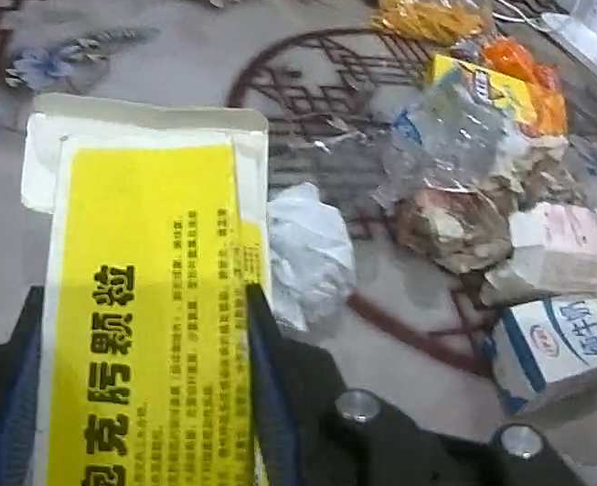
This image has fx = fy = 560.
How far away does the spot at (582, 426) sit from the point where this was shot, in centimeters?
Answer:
approximately 29.8 centimeters
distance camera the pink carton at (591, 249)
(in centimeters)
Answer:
approximately 30.6 centimeters
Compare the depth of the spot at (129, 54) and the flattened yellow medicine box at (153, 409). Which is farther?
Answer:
the spot at (129, 54)
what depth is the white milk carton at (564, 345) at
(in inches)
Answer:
approximately 11.2 inches
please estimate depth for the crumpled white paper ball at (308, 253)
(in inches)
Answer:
approximately 11.0 inches
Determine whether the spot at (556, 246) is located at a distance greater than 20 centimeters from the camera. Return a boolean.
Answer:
true
